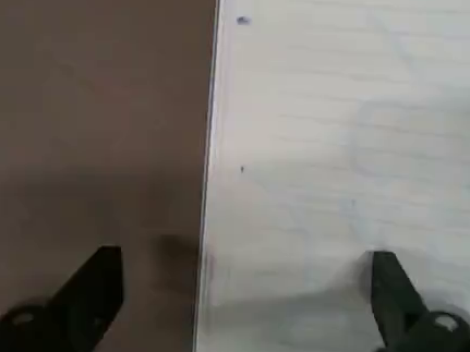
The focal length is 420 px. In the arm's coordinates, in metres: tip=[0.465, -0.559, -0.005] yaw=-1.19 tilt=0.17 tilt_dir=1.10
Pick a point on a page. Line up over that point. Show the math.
Page: pixel (433, 210)
Spot straight below the gripper: (248, 255)
Error right in the picture ≈ 0.064 m
Error up in the picture ≈ 0.020 m
Picture right, in the arm's axes = (cos(yaw), sin(yaw)) = (cos(-1.19), sin(-1.19)) = (0.372, -0.928)
Picture up, in the arm's axes = (-sin(yaw), cos(yaw)) = (0.928, 0.372)
Move = error right × picture right + error up × picture up = 0.064 × (0.372, -0.928) + 0.020 × (0.928, 0.372) = (0.042, -0.052) m
Goal = tip + move = (0.465, -0.559) + (0.042, -0.052) = (0.507, -0.611) m
Distance to move = √(0.042² + (-0.052)²) = 0.067 m
Lined up already (within 0.02 m)? 0.067 ≥ 0.02, so no
